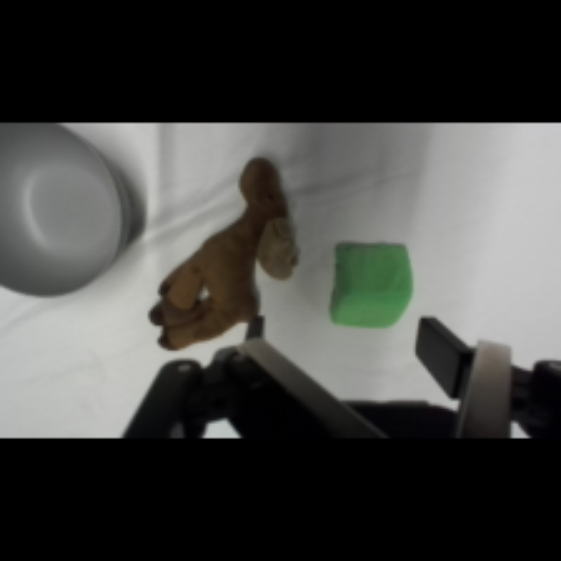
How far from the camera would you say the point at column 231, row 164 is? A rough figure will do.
Roughly 13 inches
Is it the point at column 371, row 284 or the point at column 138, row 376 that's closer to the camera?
The point at column 371, row 284
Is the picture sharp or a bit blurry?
A bit blurry
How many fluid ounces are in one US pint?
16 fluid ounces
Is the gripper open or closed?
The gripper is open, with its fingers spread apart.
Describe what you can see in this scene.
A brown stuffed animal lies on a pale cloth-like surface, with a green block to its right and part of a grey bowl at the left edge. The dark arms of a gripper reach in from the bottom of the view.
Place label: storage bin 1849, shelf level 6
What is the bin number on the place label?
1849
